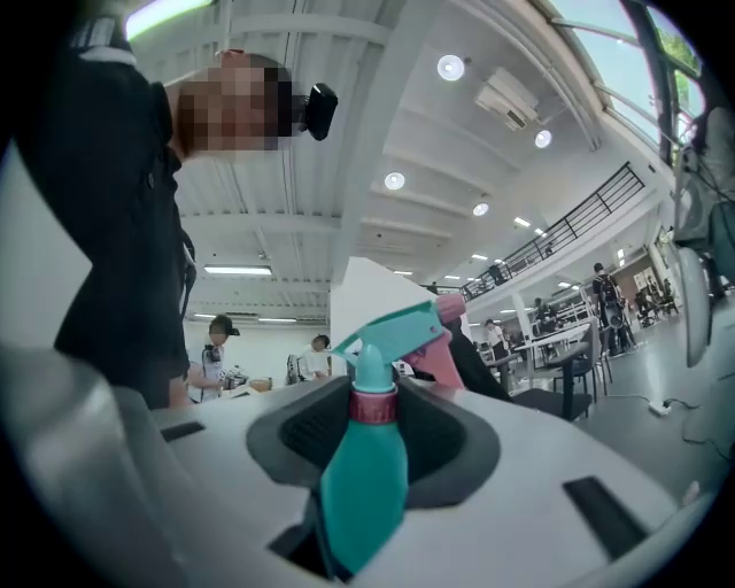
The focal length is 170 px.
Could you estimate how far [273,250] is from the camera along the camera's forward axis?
2584mm

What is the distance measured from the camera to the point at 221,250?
7.687 feet

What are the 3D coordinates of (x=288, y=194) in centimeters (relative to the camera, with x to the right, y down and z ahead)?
(-95.7, -110.7, 168.6)

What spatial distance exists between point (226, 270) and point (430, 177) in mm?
5739

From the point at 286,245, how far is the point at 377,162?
6.227ft

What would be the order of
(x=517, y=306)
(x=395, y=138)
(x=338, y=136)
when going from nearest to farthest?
(x=338, y=136), (x=395, y=138), (x=517, y=306)

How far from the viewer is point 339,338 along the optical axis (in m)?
3.245

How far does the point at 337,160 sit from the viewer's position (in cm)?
142.0

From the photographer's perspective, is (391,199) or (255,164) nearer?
(255,164)

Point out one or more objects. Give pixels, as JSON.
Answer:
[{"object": "red collar", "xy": [373, 405]}]

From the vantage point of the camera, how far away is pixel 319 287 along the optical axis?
384.7cm

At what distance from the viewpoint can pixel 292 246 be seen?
100.48 inches

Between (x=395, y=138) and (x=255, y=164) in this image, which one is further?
(x=395, y=138)

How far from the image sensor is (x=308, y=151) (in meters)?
1.283

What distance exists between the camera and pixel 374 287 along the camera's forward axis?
4.265 metres

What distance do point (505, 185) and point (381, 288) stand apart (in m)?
5.792

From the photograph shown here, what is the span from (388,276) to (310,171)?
3.482 m

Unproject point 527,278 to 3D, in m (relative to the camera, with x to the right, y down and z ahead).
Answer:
(4.711, -0.447, 4.299)
